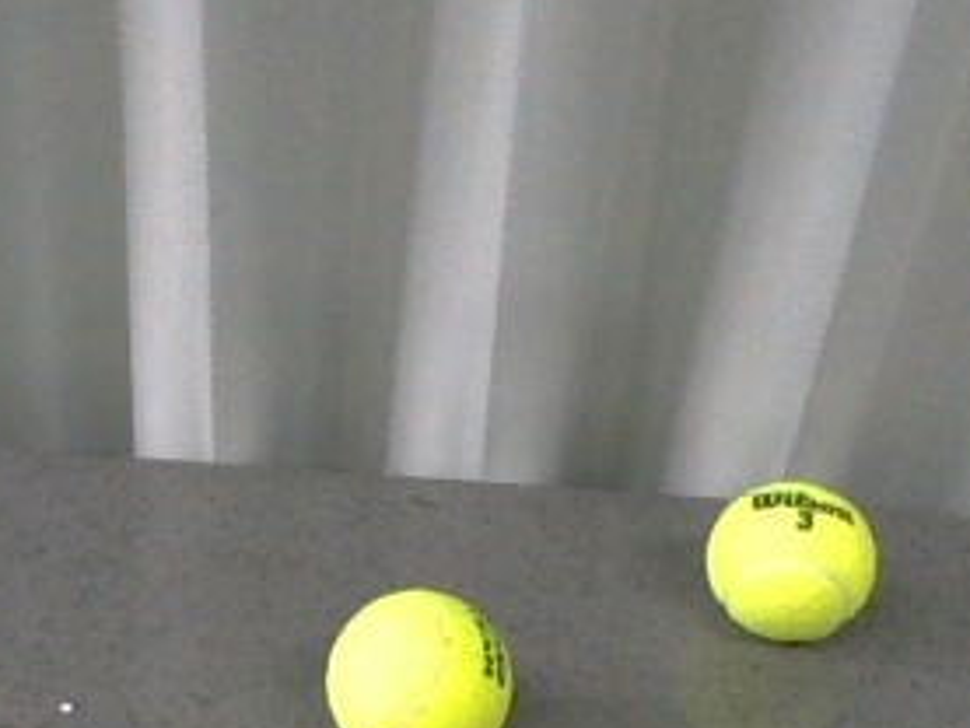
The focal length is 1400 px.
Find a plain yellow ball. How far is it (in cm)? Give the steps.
Pixel: (789, 551)
Edge pixels: (733, 502), (850, 618)
Apparent size = √((850 − 733)² + (618 − 502)²) = 165 px
Physical size ≈ 6.8 cm
Depth = focal length × physical size ÷ apparent size = 1400 × 6.8 ÷ 165 = 57.7 cm
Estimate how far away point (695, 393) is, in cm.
70.3
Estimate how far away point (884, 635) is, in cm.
62.3
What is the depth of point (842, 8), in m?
0.589
